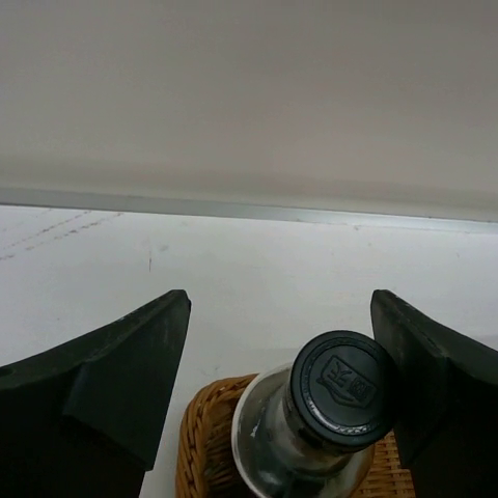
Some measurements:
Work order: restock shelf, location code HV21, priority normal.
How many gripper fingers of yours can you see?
Two of my gripper fingers are visible.
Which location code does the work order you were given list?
The work order lists location code HV21.
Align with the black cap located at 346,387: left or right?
right
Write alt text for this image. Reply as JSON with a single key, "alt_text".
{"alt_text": "Two dark gripper fingers around a clear bottle with a round black cap, above a wicker basket on a white surface."}
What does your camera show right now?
My camera looks down past two dark gripper fingers at a clear container with a black lid and a woven basket, all on a scuffed white surface beside a plain pale wall or panel.
